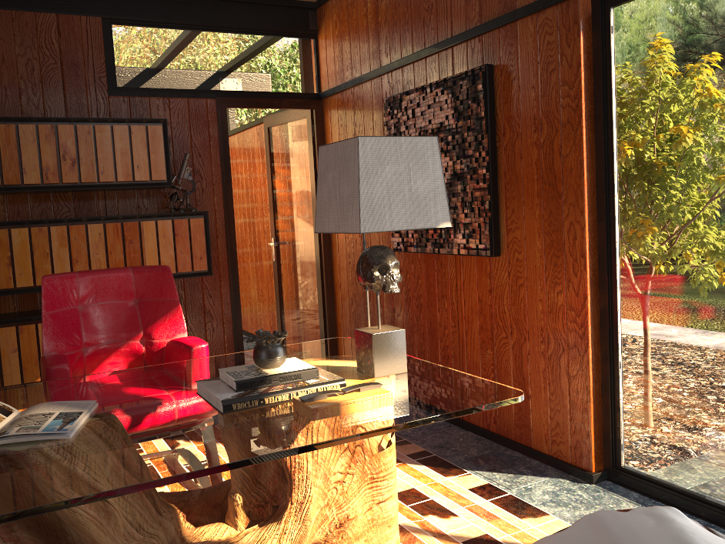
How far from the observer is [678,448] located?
251cm

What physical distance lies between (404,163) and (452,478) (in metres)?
1.52

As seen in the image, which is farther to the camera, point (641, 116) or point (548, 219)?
point (548, 219)

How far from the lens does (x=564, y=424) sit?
290 cm

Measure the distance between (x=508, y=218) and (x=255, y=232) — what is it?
11.5ft

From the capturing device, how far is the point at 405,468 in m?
3.04

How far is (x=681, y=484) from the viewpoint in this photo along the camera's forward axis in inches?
98.8

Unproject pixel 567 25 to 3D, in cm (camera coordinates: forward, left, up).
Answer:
(268, -81, 97)

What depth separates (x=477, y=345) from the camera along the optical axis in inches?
134

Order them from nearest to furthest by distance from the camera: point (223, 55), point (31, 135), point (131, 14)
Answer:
point (31, 135) → point (131, 14) → point (223, 55)

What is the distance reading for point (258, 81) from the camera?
4512mm

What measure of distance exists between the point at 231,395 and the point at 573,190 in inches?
63.9

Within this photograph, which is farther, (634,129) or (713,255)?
(634,129)

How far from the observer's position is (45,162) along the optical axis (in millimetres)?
3631

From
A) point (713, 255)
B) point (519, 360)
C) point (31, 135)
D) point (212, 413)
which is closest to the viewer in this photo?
point (212, 413)

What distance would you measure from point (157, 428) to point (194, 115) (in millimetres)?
2969

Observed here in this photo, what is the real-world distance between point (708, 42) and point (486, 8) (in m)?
1.11

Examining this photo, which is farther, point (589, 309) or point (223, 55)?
point (223, 55)

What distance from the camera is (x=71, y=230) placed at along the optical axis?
3710 millimetres

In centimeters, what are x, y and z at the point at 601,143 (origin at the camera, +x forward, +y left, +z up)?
(266, -93, 50)

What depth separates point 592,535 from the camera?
50.4 inches

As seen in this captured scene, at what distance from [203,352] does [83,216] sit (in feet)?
5.77

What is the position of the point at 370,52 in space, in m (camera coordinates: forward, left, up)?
(4.06, -0.05, 1.31)
